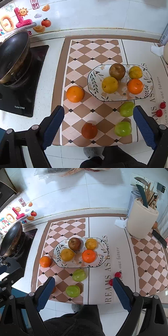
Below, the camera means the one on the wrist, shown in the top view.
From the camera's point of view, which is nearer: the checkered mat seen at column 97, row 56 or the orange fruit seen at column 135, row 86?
orange fruit

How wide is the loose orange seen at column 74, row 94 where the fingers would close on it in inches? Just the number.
2.6

